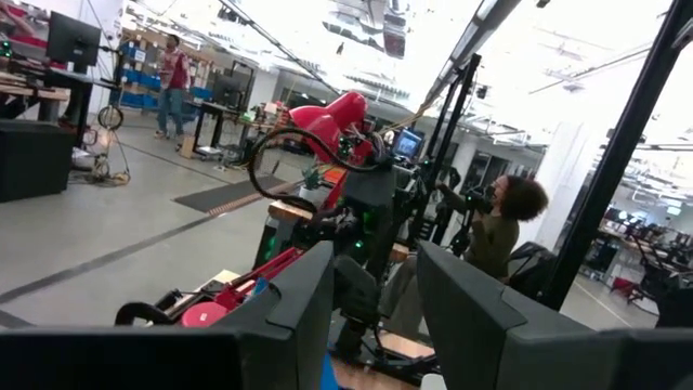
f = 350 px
[request] how about pixel (48, 137), is it farther than 4 meters from the camera
Answer in JSON.
[reply] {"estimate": false}
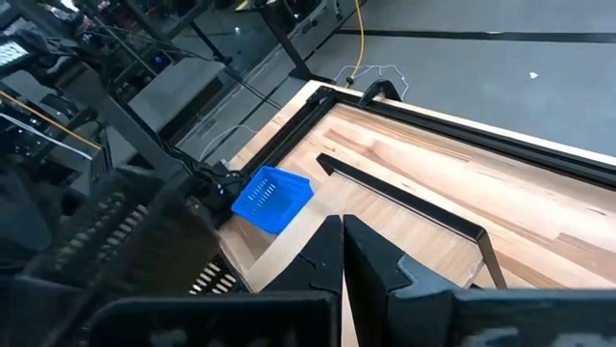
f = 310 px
[request] how about pixel (350, 167), is it farther than 0.86 meters from the camera
Answer in JSON.
[reply] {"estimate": false}
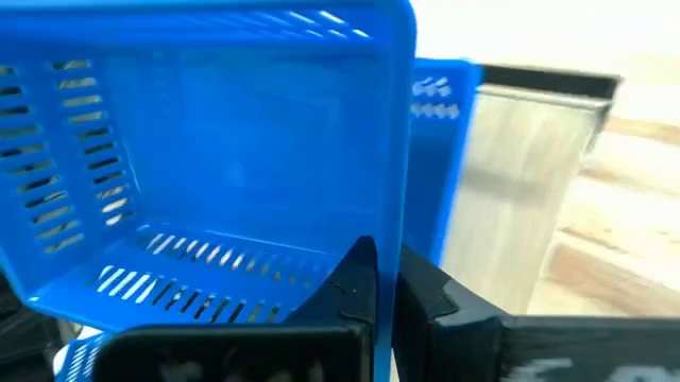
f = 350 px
[request] how about pixel (148, 224), is it farther than 0.5 meters from the camera
Answer in JSON.
[reply] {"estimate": false}
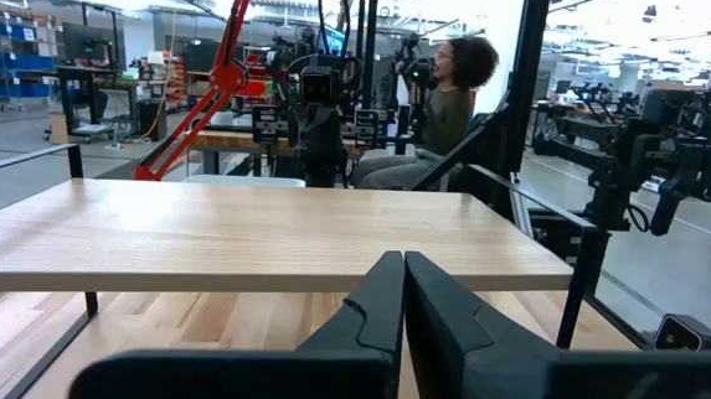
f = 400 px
[request] how about pixel (273, 279), is it farther than 0.44 meters from the camera
Answer in JSON.
[reply] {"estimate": false}
